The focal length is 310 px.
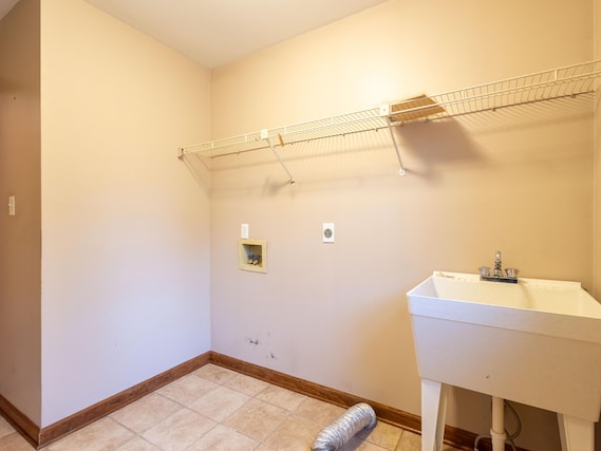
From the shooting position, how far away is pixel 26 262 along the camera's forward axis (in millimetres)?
1684

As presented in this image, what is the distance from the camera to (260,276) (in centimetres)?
229

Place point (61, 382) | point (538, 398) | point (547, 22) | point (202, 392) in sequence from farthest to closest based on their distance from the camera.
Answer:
point (202, 392), point (61, 382), point (547, 22), point (538, 398)

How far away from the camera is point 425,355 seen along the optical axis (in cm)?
124

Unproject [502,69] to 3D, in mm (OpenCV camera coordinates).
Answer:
(954, -740, 1506)

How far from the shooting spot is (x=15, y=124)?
5.81 ft

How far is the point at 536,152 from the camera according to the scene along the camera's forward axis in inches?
56.8

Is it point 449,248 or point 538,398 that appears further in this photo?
point 449,248

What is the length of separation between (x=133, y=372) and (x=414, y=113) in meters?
2.30

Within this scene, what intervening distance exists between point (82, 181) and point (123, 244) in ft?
1.44

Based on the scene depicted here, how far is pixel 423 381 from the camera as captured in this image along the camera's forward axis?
129cm

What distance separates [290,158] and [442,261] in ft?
3.73

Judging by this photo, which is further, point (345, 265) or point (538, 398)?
point (345, 265)

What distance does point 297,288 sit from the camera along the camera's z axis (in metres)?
2.13

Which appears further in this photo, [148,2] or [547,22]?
[148,2]

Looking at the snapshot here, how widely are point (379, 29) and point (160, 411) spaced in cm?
263

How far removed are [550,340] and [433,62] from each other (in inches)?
54.6

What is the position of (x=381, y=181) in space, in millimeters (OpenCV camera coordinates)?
(464, -254, 1806)

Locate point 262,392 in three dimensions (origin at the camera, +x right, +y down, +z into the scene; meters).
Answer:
(-0.26, 1.13, 2.12)

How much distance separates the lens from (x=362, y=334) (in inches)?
74.1

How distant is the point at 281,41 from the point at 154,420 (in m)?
2.55

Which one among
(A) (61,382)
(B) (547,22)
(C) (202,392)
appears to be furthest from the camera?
(C) (202,392)

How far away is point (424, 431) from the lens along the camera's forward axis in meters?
1.30
